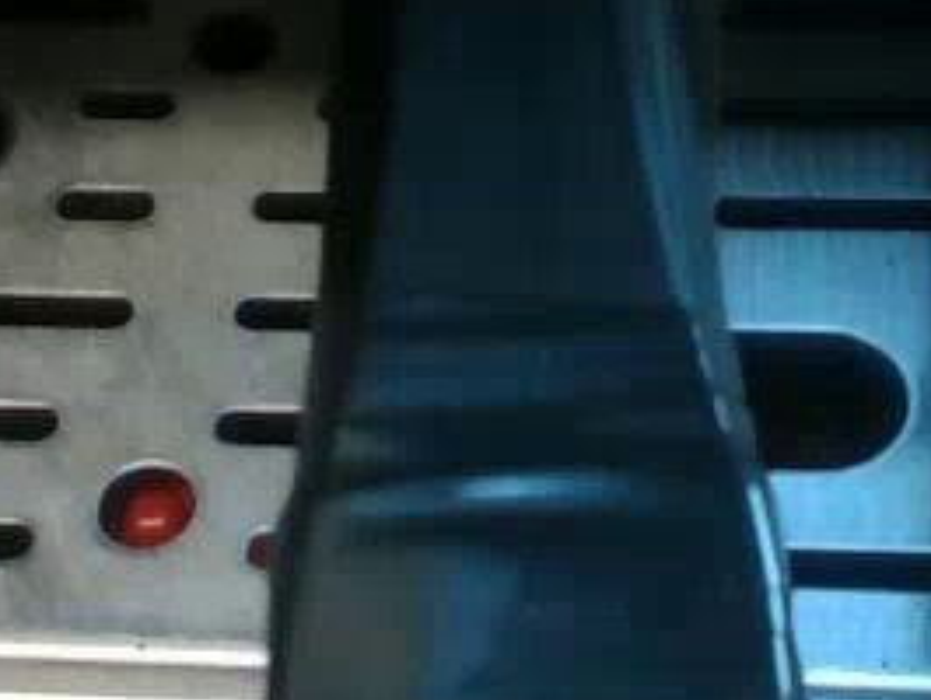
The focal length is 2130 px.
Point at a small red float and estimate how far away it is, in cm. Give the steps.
Position in the image: (148, 505)
Edges: (103, 507), (197, 507)
Apparent size = 197 − 103 = 94 px
Physical size ≈ 1.1 cm
Depth = focal length × physical size / apparent size = 2130 × 1.1 / 94 = 24.9 cm
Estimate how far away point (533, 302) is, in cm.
11.4
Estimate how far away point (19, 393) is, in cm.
24.6
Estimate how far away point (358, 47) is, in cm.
12.9
